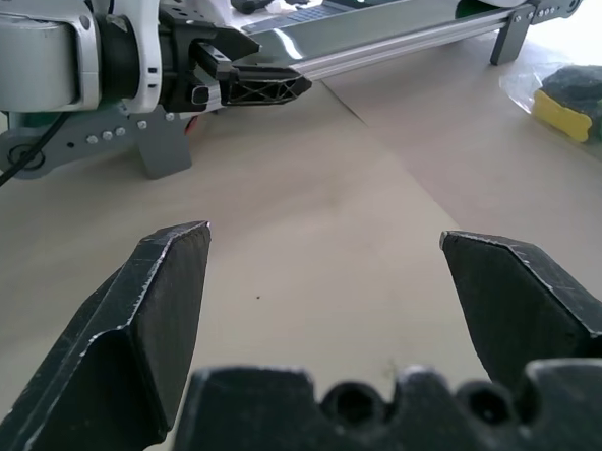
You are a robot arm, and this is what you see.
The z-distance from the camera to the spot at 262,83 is 264mm.
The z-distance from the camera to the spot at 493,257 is 81mm.
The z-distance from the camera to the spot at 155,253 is 73mm.
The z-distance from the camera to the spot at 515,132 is 393mm.
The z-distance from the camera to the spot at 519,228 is 305mm.
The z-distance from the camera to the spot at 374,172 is 352mm.
